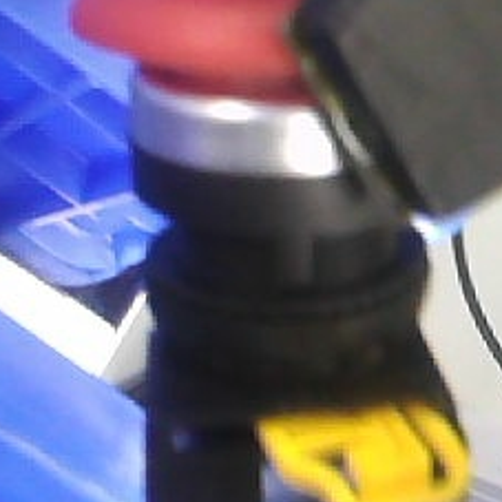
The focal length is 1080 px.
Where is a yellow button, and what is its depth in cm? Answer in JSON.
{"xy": [385, 465], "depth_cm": 8.9}
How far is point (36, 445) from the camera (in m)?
0.160
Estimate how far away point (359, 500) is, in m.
0.088
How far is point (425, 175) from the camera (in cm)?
8.7
